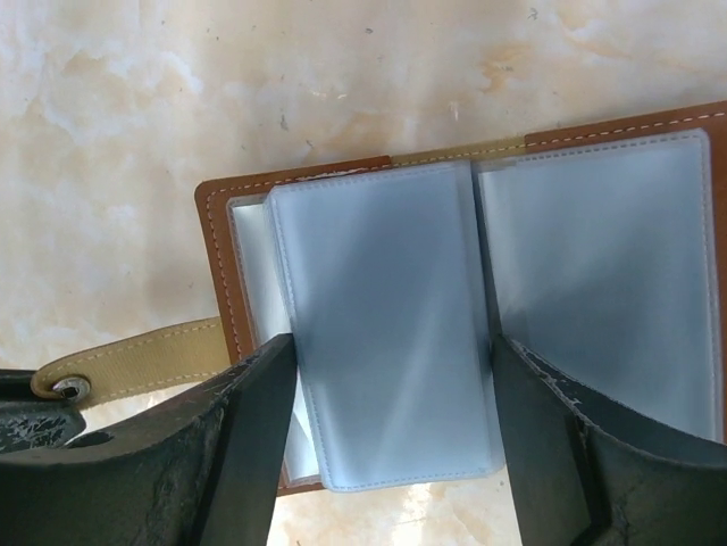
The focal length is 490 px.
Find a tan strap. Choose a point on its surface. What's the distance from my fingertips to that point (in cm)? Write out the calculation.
Where the fingertips would meet: at (395, 344), depth: about 14.9 cm
Tan strap: at (175, 355), depth: about 17.1 cm
Forward = object depth - fingertip depth = 17.1 - 14.9 = 2.2 cm
Right of the fingertips: about -7.8 cm
Down from the fingertips: about 0.7 cm
Distance = sqrt(forward^2 + right^2 + down^2) = sqrt(2.2^2 + (-7.8)^2 + 0.7^2) = 8.1 cm
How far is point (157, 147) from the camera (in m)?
0.181
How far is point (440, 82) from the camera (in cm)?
14.4
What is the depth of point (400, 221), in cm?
13.3
